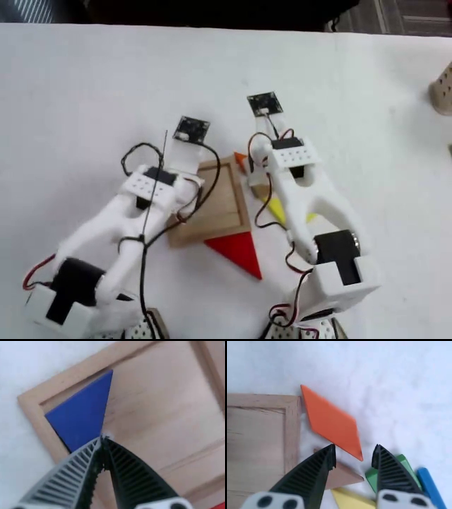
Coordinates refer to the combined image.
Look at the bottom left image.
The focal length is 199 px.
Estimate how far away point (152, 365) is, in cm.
12.3
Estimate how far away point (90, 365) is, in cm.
12.2
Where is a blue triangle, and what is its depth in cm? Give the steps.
Pixel: (82, 413)
Opposite edges: (77, 392), (102, 427)
Apparent span = sqrt((102 - 77)**2 + (427 - 392)**2) = 43 px
True span ~ 2.7 cm
Distance = focal length * true span / apparent span = 199 * 2.7 / 43 = 12.5 cm
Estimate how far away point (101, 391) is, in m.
0.123
